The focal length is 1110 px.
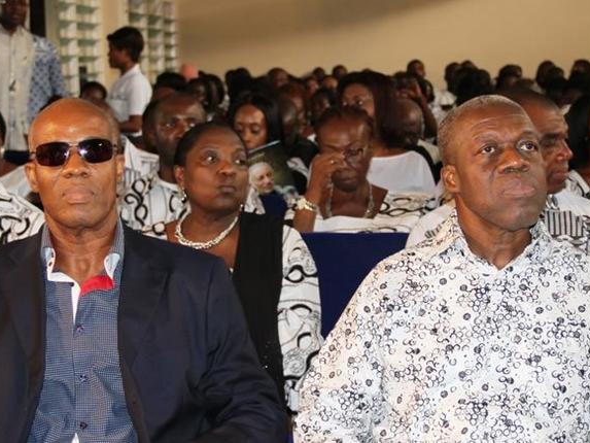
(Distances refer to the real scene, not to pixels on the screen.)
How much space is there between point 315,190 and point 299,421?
7.02 ft

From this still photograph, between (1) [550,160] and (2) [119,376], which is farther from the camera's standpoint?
(1) [550,160]

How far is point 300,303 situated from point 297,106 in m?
4.87

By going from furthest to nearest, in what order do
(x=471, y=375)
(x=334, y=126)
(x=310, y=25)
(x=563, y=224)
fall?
(x=310, y=25)
(x=334, y=126)
(x=563, y=224)
(x=471, y=375)

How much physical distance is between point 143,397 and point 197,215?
4.99 feet

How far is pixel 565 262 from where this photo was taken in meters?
2.41

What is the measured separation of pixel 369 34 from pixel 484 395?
688 inches

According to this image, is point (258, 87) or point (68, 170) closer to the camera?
point (68, 170)

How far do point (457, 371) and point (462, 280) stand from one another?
202mm

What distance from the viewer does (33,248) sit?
2.55m

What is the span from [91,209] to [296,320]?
3.66ft

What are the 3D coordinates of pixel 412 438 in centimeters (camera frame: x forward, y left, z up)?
(240, -25, -47)

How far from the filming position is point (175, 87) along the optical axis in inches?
325

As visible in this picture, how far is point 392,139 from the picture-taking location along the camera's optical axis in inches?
247

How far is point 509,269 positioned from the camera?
7.93 feet

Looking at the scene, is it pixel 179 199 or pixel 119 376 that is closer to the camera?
pixel 119 376

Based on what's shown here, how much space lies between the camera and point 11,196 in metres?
3.61

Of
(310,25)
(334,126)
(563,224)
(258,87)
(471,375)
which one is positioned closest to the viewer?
(471,375)

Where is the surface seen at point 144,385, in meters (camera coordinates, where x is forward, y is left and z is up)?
(2.36, 0.32, -0.35)

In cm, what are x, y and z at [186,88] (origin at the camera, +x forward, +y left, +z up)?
(830, 81, 100)

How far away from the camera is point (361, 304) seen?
2481 millimetres

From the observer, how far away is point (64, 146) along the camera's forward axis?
2.55m

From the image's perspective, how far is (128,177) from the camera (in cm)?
508
